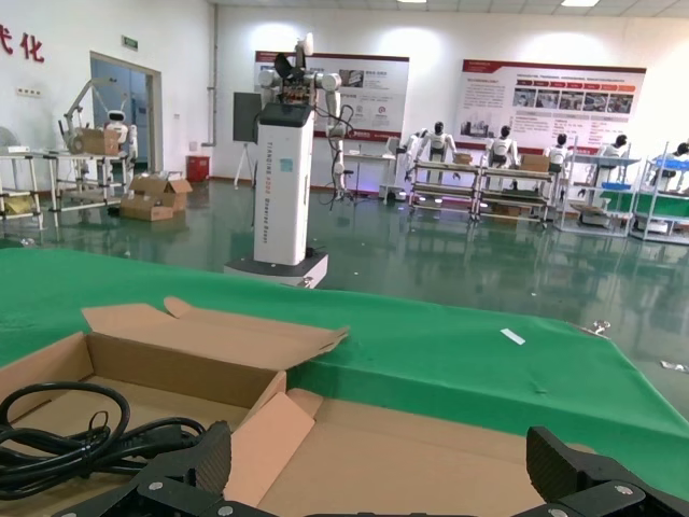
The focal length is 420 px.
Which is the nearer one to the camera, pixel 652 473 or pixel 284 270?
pixel 652 473

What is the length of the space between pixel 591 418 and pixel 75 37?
247.33 inches

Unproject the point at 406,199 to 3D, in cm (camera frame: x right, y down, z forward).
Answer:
(89.3, -91.8, 633.6)

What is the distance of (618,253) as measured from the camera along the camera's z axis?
468.1 cm

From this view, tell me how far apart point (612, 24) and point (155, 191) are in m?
6.396

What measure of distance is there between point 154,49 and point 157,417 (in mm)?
6805

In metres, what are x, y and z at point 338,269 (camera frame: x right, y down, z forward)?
(-0.069, 0.073, 3.524)

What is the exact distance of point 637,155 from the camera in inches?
230.02

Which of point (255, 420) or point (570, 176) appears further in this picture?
point (570, 176)

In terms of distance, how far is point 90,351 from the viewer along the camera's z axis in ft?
1.598

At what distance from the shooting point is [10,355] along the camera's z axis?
51.1 centimetres

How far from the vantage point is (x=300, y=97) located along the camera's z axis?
2539 mm

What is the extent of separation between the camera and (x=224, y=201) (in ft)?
19.371

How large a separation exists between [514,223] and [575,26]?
2.875 m

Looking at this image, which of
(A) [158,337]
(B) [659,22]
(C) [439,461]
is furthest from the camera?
(B) [659,22]

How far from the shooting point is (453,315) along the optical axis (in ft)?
2.426

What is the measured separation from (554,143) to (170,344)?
21.907 feet

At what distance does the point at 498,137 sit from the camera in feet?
20.253

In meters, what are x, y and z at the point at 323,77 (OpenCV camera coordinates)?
(-0.141, -1.115, 2.547)

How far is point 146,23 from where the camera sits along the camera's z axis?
18.846 ft

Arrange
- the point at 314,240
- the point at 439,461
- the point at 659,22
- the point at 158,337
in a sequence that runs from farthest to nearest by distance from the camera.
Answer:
the point at 659,22 > the point at 314,240 > the point at 158,337 > the point at 439,461

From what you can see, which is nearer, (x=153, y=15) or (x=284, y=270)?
(x=284, y=270)

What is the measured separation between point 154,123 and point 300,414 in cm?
678.4
